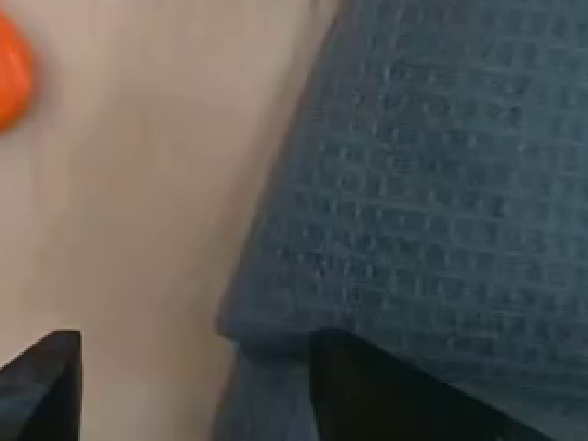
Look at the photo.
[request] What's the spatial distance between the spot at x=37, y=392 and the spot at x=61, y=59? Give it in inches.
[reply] 2.7 inches
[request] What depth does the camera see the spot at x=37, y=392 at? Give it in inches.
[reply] 2.9 inches
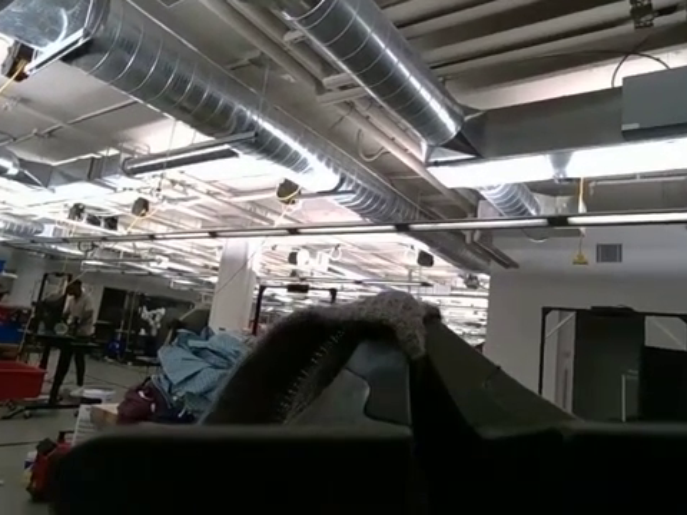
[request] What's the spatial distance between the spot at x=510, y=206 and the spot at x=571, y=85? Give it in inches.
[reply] 50.5 inches
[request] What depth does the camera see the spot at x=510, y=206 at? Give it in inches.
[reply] 156.7 inches
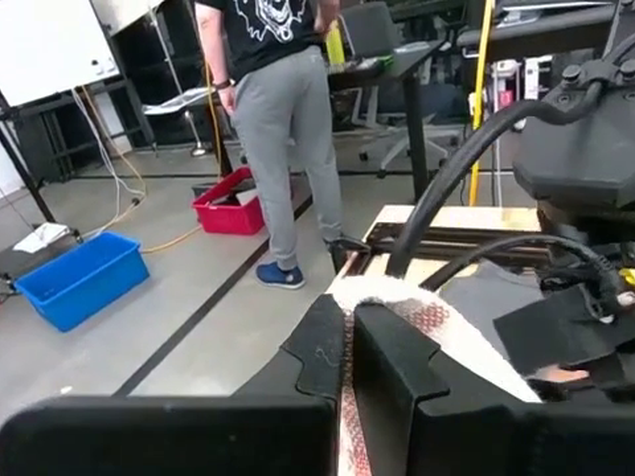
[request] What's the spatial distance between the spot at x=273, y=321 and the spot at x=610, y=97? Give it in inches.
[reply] 69.2 inches
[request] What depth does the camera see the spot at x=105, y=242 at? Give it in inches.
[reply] 98.8 inches
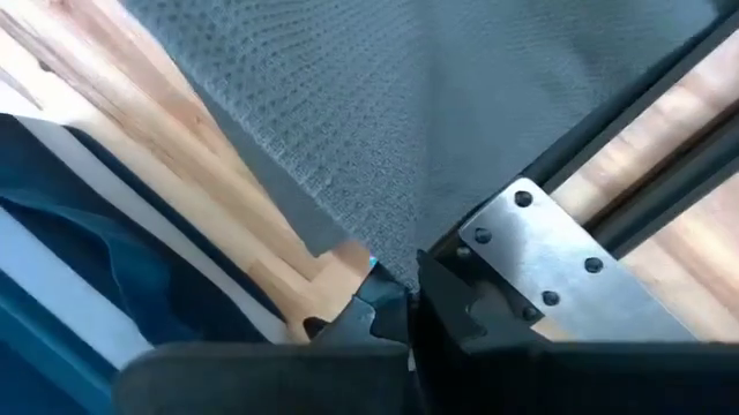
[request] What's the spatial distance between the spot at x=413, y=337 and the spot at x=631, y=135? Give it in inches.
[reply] 7.5 inches
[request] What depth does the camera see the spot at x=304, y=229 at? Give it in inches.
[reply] 10.5 inches
